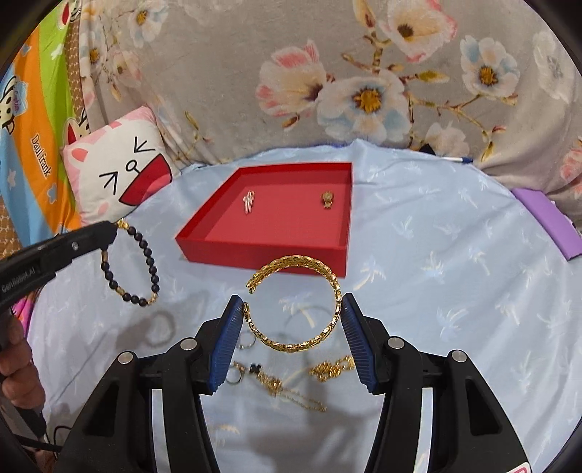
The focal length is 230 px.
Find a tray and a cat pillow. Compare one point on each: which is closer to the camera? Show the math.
Tray: at (262, 253), depth ≈ 26.6 cm
Cat pillow: at (120, 175), depth ≈ 47.2 cm
Comparison: 26.6 < 47.2
Closer to the camera: tray
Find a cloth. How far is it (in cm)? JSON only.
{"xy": [437, 273], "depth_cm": 23.9}
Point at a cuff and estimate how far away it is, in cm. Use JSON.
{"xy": [295, 302], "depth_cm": 24.9}
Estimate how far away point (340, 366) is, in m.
0.184
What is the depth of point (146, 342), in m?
0.221
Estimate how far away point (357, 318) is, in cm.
9.6
